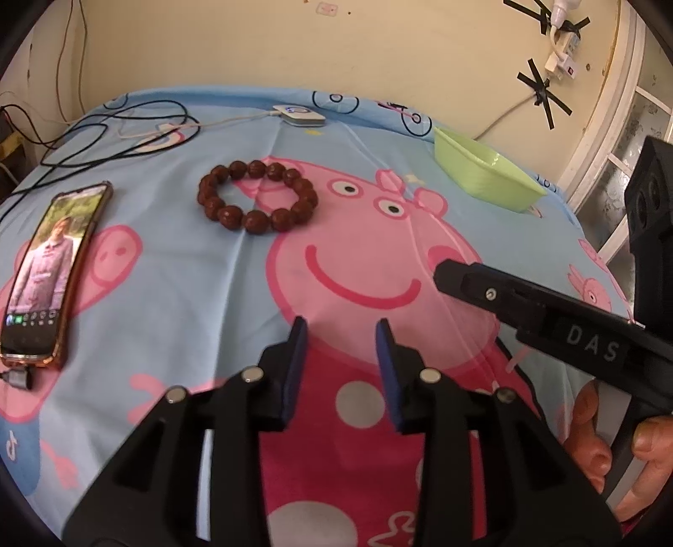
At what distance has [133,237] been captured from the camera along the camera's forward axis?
133 millimetres

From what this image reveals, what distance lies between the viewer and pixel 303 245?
0.554 ft

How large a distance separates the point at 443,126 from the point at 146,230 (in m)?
0.533

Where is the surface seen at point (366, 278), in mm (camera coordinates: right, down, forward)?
(17, 7, 162)

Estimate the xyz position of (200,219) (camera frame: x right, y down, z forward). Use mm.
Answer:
(-97, -33, 161)

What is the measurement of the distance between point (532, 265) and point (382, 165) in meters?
0.214

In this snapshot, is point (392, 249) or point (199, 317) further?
point (392, 249)

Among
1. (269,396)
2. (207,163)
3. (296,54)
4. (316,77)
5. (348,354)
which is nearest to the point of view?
(269,396)

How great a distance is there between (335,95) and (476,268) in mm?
400

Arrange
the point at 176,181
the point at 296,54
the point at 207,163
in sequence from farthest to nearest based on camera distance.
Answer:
1. the point at 296,54
2. the point at 207,163
3. the point at 176,181

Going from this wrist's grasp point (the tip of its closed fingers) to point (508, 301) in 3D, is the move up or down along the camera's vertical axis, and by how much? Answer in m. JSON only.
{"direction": "up", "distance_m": 0.020}

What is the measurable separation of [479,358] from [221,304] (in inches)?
6.11

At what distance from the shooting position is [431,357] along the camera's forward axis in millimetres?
133

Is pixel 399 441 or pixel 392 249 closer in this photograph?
pixel 399 441

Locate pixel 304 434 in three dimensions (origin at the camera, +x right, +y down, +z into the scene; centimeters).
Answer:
(-1.5, 7.1, 9.4)

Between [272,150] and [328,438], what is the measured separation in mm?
266

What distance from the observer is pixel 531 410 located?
0.177 feet

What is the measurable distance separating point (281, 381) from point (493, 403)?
0.069 metres

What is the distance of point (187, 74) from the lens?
0.316 meters

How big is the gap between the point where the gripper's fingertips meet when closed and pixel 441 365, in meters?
0.061

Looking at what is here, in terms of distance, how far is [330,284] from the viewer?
0.500 ft

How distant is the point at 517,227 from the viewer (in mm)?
292

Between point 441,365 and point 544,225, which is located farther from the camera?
point 544,225

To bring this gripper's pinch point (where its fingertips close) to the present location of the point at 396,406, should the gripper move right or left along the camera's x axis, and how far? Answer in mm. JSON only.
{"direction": "right", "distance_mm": 18}

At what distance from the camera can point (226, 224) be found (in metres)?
0.157

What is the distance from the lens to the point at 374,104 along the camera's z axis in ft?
1.287

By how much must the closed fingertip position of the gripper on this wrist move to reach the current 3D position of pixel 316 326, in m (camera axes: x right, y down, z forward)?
(-0.012, -0.004, 0.001)
